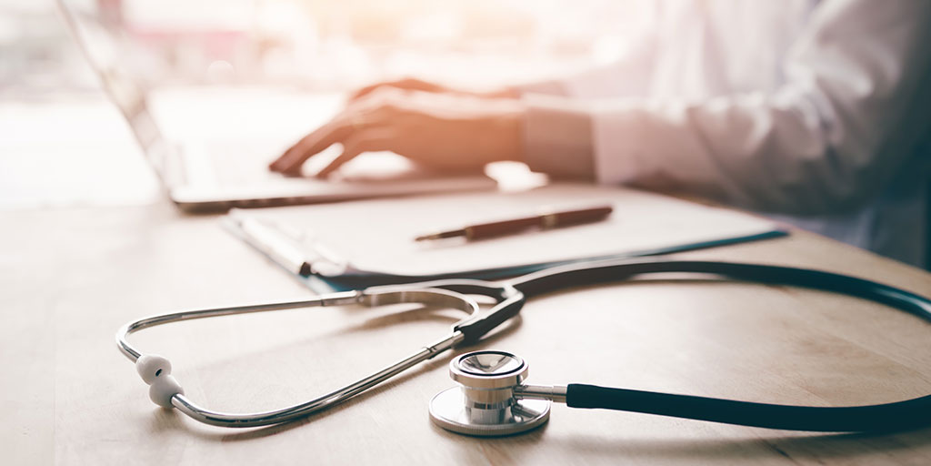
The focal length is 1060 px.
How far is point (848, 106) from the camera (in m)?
0.775
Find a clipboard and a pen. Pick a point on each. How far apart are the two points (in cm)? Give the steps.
Clipboard: at (405, 258), depth ≈ 55.4 cm
Pen: at (525, 224), depth ≈ 60.6 cm
Gap in the image plane ≈ 6.8 cm
Depth gap = 60.6 − 55.4 = 5.2 cm
Distance = √(gap in the image plane² + depth gap²) = √(6.8² + 5.2²) = 8.6 cm
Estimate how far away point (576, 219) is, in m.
0.627
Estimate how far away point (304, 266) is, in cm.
52.4
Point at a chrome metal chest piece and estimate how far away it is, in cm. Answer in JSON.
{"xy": [487, 397], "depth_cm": 39.7}
